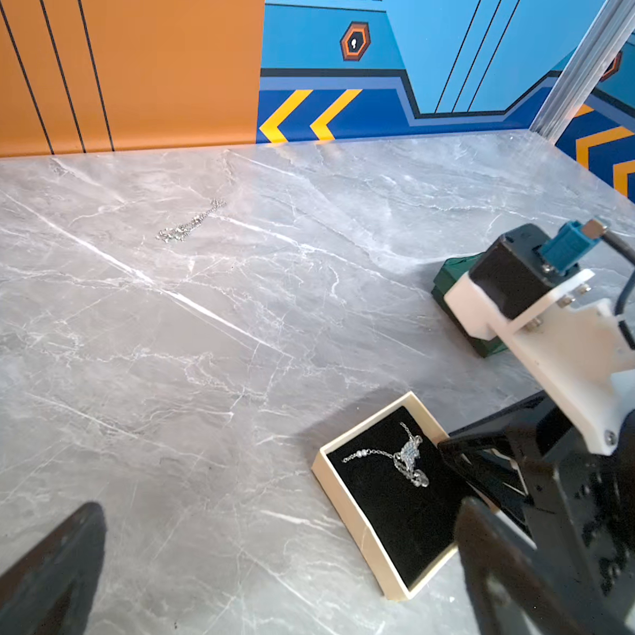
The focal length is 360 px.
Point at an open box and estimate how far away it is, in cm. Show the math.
Pixel: (357, 529)
Opposite edges: (348, 530), (453, 470)
Span in pixels = √((453 − 348)² + (530 − 470)²) = 121 px
Physical span ≈ 8.1 cm
Distance from the camera = focal length × physical span ÷ span in pixels = 360 × 8.1 ÷ 121 = 24.1 cm
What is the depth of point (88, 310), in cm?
31.0
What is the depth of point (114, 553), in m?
0.212
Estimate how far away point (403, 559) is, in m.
0.208
